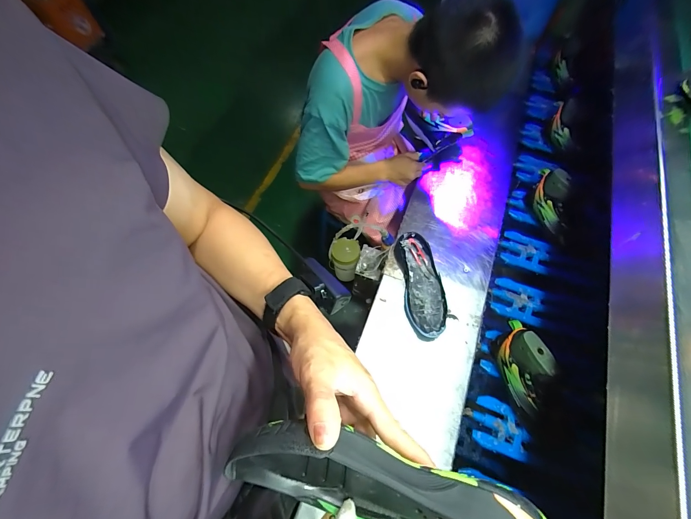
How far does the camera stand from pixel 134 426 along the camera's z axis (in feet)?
0.66

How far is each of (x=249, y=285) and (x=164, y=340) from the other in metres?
0.13

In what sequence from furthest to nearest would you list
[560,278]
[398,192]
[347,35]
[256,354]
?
[398,192], [560,278], [347,35], [256,354]

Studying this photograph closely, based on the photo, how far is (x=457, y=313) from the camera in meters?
0.68

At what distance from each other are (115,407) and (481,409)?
653 mm

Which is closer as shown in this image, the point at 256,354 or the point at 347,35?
the point at 256,354

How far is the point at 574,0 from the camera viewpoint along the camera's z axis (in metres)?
0.98

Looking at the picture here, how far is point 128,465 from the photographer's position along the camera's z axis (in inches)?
7.75

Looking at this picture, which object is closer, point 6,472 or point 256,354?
point 6,472

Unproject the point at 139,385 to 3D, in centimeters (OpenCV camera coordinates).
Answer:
(-13.7, 8.4, 20.3)

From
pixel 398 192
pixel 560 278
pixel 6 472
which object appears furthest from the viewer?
pixel 398 192

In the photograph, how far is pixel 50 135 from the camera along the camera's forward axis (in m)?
0.18

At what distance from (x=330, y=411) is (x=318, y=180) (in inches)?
26.45

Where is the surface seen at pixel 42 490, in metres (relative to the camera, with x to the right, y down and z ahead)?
(-0.154, 0.118, 0.156)

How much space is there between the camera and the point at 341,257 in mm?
771

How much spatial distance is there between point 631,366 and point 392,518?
0.67 m

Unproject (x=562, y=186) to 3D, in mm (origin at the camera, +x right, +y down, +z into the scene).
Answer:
(533, -178, 750)

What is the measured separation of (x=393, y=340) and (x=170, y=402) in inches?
20.46

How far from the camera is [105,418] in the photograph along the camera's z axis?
18.3 centimetres

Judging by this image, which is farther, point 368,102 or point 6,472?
point 368,102

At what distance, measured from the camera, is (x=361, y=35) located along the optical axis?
2.070ft

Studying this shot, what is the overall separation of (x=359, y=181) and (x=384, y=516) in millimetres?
692

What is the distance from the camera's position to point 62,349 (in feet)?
0.54
